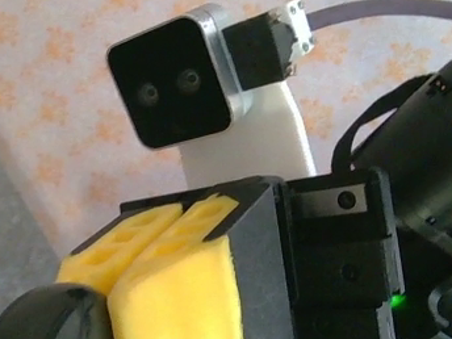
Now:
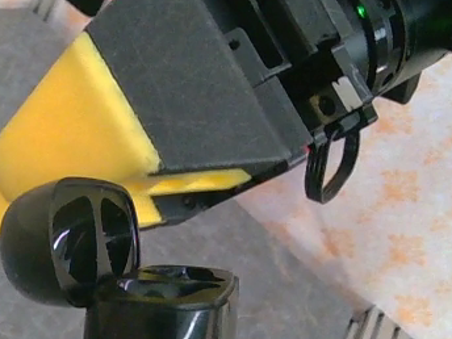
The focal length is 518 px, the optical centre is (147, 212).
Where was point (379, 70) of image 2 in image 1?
moved
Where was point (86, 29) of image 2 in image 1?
moved
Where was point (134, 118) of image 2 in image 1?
moved
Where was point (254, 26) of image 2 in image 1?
moved
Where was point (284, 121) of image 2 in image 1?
moved
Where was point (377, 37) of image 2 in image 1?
out of view
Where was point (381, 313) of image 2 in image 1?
out of view
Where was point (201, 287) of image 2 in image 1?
on the gripper
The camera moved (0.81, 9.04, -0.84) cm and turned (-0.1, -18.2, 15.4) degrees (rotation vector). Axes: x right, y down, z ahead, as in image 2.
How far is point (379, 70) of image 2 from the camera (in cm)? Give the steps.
Match in image 1: it moved, so can't triangulate
Estimated depth ≈ 18.0 cm
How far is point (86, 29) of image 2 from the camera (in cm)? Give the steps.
Match in image 1: it moved, so can't triangulate
Estimated depth ≈ 11.2 cm
